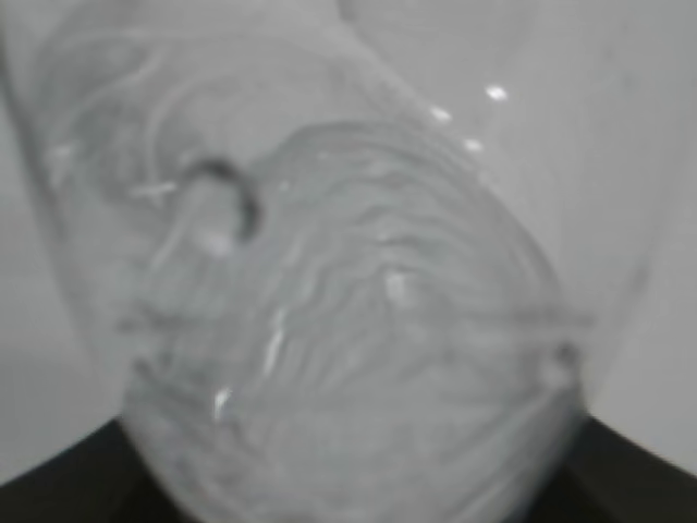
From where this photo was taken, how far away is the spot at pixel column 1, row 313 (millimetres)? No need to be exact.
261

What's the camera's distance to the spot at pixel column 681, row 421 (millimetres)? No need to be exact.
357

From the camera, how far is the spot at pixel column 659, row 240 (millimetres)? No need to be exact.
366

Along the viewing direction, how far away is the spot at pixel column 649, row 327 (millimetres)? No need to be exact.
377

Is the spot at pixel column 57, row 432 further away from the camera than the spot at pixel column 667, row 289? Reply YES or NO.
NO

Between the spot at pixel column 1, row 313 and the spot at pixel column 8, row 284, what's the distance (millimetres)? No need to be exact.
16

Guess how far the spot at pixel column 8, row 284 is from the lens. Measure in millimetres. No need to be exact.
270

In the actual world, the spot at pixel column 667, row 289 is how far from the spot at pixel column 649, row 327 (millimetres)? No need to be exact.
29

